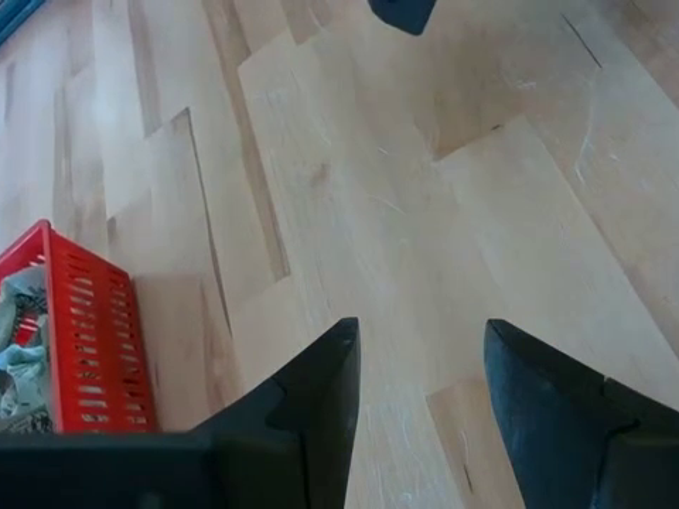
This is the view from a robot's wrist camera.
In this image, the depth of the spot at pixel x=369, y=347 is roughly eight inches.
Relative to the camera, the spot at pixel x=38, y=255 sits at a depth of eleven inches.
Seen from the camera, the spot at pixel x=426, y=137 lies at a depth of eight inches.
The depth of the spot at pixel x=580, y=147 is seven inches.
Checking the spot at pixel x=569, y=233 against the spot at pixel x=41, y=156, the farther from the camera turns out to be the spot at pixel x=41, y=156.
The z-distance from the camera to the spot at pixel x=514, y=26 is eight inches.
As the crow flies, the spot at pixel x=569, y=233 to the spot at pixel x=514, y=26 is four inches.
